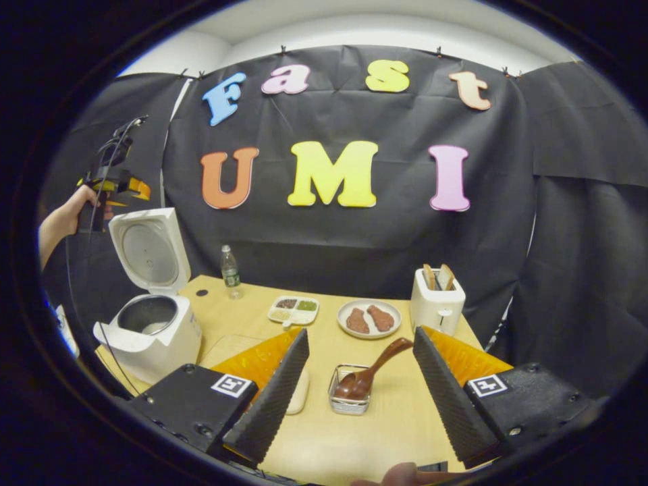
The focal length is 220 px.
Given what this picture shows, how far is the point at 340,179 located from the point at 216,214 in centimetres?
59.4

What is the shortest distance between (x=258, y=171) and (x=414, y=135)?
0.68m

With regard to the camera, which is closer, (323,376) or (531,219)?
(323,376)

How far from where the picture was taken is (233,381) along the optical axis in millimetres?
67

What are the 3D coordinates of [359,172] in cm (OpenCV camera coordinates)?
(13.3, -31.9, 80.8)

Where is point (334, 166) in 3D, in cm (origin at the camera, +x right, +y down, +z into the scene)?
(3.3, -35.0, 82.1)

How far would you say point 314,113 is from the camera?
0.78m

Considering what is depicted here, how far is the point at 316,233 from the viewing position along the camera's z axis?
872 millimetres

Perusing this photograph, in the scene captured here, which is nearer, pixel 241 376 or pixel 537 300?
pixel 241 376

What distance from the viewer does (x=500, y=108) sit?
56.0 cm

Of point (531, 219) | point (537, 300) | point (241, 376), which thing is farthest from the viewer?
point (531, 219)

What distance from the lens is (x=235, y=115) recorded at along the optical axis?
79.4 cm

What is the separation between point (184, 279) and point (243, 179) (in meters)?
0.59

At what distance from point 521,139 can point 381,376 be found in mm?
1231

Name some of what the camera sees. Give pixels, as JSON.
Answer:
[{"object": "table", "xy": [345, 432]}]

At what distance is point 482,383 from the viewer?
0.163 feet

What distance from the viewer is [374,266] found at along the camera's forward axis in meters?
0.85

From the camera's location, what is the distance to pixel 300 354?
12.3 centimetres
